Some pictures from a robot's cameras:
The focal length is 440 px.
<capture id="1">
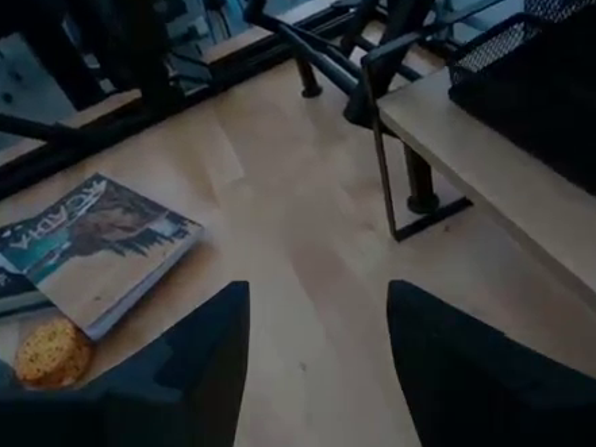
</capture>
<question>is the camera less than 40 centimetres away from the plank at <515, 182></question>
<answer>Yes.</answer>
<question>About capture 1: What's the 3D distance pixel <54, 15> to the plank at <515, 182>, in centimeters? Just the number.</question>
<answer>101.1</answer>
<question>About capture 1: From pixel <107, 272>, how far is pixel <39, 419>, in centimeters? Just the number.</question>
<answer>45.1</answer>
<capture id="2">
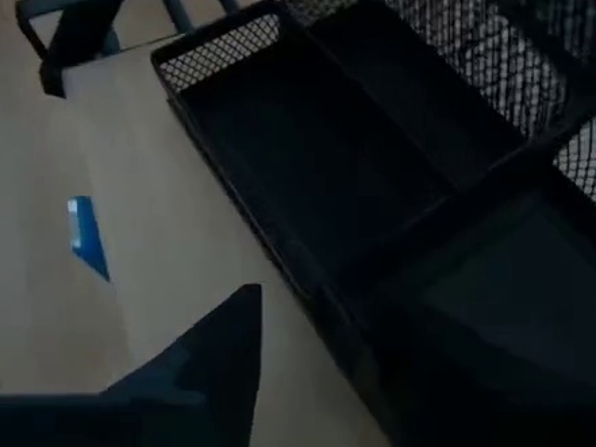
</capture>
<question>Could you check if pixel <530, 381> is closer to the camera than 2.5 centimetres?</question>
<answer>No.</answer>
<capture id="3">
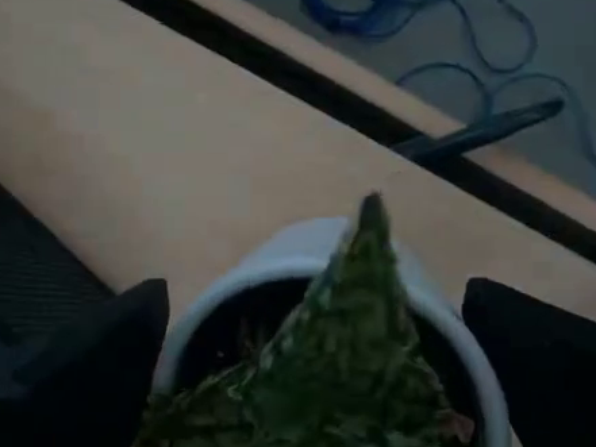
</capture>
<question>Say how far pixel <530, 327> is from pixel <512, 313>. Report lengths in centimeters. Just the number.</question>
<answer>0.6</answer>
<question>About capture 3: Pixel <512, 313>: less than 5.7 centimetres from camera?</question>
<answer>No.</answer>
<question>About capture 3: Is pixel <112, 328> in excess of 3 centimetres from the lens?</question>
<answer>Yes.</answer>
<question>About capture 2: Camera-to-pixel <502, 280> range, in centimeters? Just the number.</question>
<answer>14.4</answer>
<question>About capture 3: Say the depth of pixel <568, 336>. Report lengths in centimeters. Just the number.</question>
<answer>7.7</answer>
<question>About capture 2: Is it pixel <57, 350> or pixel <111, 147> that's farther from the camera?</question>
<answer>pixel <57, 350></answer>
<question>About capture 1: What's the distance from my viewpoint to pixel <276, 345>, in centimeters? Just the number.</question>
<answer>37.4</answer>
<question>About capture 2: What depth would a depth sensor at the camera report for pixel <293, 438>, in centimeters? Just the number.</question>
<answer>12.7</answer>
